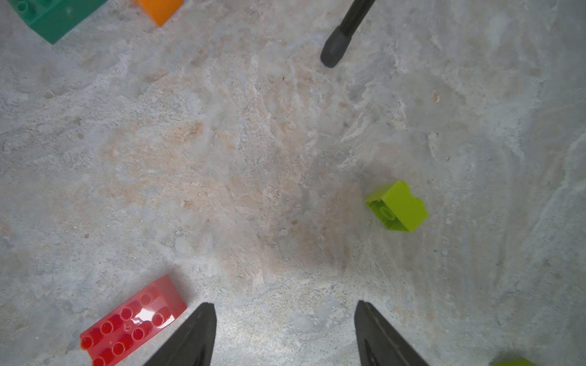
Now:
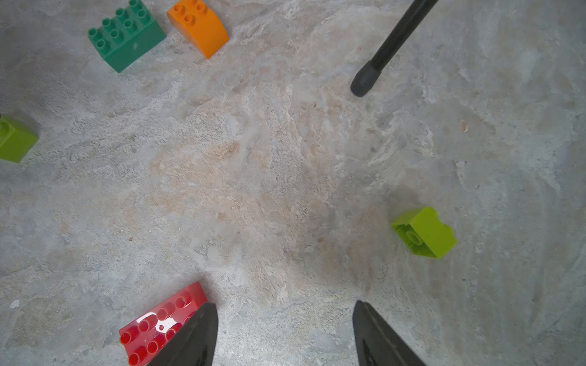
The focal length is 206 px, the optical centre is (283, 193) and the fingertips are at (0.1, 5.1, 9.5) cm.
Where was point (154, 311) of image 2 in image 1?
[118, 311]
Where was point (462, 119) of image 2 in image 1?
[434, 89]
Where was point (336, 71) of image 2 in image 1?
[304, 40]
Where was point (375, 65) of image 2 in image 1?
[345, 31]
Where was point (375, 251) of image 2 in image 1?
[350, 230]
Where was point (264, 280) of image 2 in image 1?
[238, 268]
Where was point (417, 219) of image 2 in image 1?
[390, 195]
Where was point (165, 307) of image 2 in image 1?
[130, 306]
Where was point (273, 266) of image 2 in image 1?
[246, 252]
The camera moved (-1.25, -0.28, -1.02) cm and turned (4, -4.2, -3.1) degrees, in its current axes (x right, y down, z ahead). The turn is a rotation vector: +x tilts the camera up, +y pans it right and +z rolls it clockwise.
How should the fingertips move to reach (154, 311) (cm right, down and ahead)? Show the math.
In image 1: (118, 311)
Lens distortion: small
With the camera's turn undone = (118, 311) rotated by (-4, 4.2, 3.1) degrees = (129, 315)
Shift in x = 129 − 154 = -25 px
Pixels from centre = 129 − 283 = -154 px
Depth = (focal length × move right − pixels from centre × move ahead) / shift = (206 × (-1.25) − (-154) × (-1.02)) / (-25) = (-257.5 − 157.08) / (-25) = -414.58 / (-25) = 16.6 cm
Right of the camera ≈ -10.4 cm
Down from the camera ≈ 8.9 cm
From the fingertips = (right, down, depth) − fingertips = (-10.4, 8.9, 16.6) − (0.1, 5.1, 9.5) = (-10.5, 3.8, 7.1) cm
Would closing now pinch that exact spot? no
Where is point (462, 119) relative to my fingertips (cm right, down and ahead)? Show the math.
In image 1: (434, 89)
Lens distortion: small
With the camera's turn undone = (434, 89) rotated by (-4, 4.2, 3.1) degrees = (458, 110)
Shift in y = 110 − 119 = -9 px, too small to triangulate
Estimated depth ≈ 19.6 cm
Right of the camera ≈ 17.1 cm
Down from the camera ≈ -6.6 cm
From the fingertips = (right, down, depth) − fingertips = (17.1, -6.6, 19.6) − (0.1, 5.1, 9.5) = (17.0, -11.7, 10.1) cm
Would closing now pinch that exact spot? no
